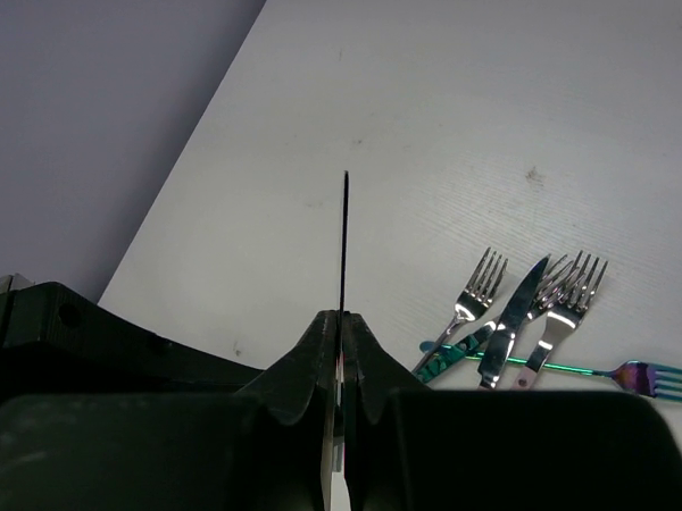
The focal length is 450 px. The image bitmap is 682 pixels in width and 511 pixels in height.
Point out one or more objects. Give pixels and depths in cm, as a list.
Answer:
- iridescent fork (660, 380): 30.3 cm
- silver knife (516, 310): 36.6 cm

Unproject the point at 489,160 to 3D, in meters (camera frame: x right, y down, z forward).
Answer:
(0.139, -0.089, 0.419)

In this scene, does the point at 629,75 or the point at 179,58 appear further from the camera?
the point at 179,58

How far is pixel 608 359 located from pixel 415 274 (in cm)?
17.0

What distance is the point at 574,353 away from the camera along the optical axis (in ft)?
1.117

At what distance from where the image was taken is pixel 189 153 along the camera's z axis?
2.148 ft

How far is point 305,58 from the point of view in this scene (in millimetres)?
584

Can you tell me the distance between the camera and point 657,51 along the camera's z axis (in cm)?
37.0

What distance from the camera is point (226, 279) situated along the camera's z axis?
54.6 centimetres

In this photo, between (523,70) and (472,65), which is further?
(472,65)

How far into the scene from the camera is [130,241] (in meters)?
0.702

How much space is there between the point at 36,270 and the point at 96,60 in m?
0.298

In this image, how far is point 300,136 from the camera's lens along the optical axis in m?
0.550

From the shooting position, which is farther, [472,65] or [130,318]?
[130,318]

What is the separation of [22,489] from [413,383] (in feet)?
0.220

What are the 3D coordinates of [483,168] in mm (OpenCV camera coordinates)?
(134, -81, 420)

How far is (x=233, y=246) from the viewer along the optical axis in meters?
0.556

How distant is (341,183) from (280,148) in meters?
0.113
